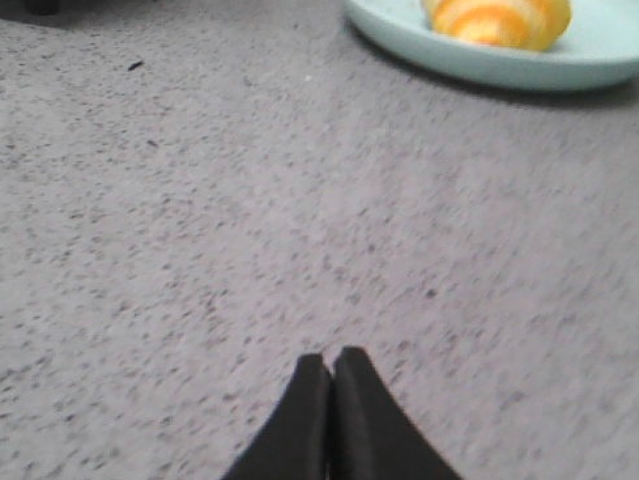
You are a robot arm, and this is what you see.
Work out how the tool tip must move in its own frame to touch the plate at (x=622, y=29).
Move the gripper 18.3 centimeters right, 4.3 centimeters up and 32.2 centimeters forward.
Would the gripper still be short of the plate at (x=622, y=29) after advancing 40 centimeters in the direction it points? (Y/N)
N
